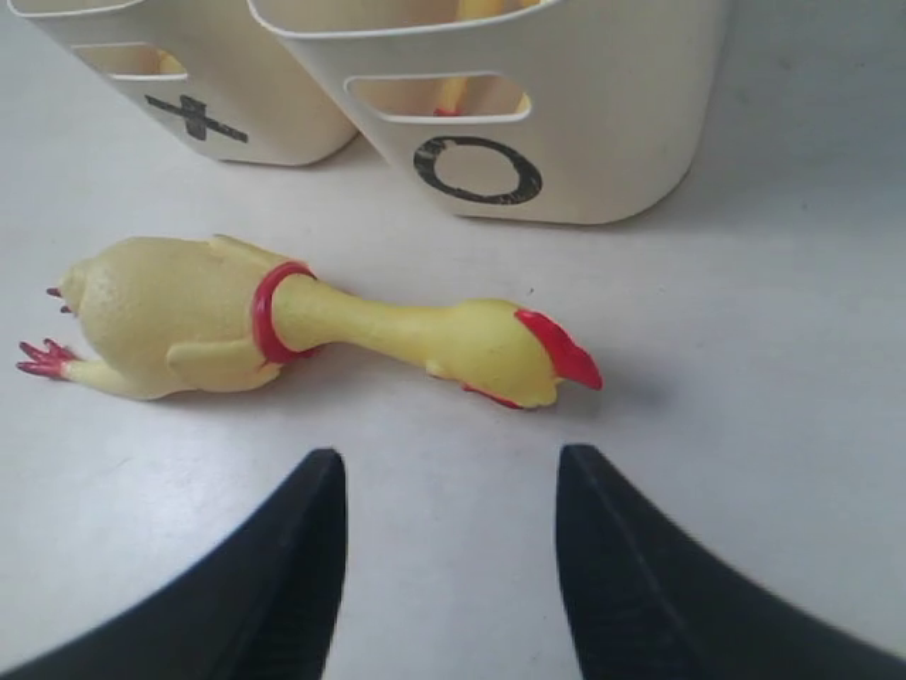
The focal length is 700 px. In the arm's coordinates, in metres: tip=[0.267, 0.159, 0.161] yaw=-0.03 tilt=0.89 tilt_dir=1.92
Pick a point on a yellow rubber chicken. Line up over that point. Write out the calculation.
Yellow rubber chicken: pixel (213, 315)
Spot straight below the gripper: (634, 585)
Error right in the image ≈ -0.180 m
Error up in the image ≈ 0.123 m
Image right, in the arm's axes = (cos(yaw), sin(yaw)) = (cos(-0.03), sin(-0.03)) = (1.000, -0.030)
Image up, in the arm's axes = (-sin(yaw), cos(yaw)) = (0.030, 1.000)
Move = error right × image right + error up × image up = -0.180 × (1.000, -0.030) + 0.123 × (0.030, 1.000) = (-0.176, 0.128) m
Goal = tip + move = (0.267, 0.159) + (-0.176, 0.128) = (0.091, 0.287) m
Distance to move = √((-0.176)² + 0.128²) = 0.218 m
Lined up to begin with (within 0.02 m)? 0.218 ≥ 0.02, so no
